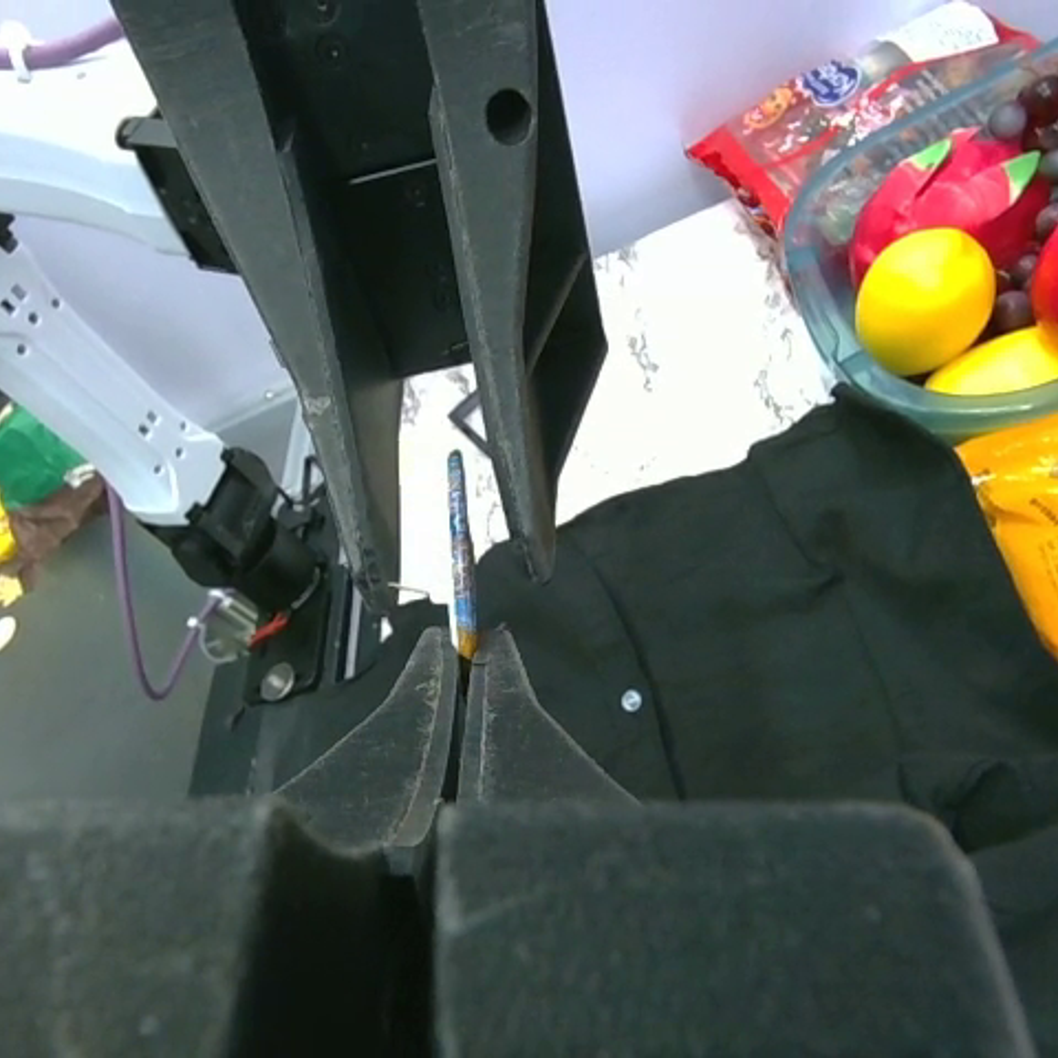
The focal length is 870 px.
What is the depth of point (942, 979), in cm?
3.0
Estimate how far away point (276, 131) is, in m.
0.15
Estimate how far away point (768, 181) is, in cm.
60.3
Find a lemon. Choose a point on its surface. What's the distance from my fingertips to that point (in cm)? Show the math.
Where the fingertips would meet: pixel (473, 648), depth ~ 14.9 cm
Lemon: pixel (926, 296), depth ~ 43.6 cm
Forward = object depth - fingertip depth = 43.6 - 14.9 = 28.7 cm
Right of the fingertips ~ 21.8 cm
Down from the fingertips ~ -14.0 cm
Straight-line distance = sqrt(forward**2 + right**2 + down**2) = sqrt(28.7**2 + 21.8**2 + (-14.0)**2) = 38.7 cm
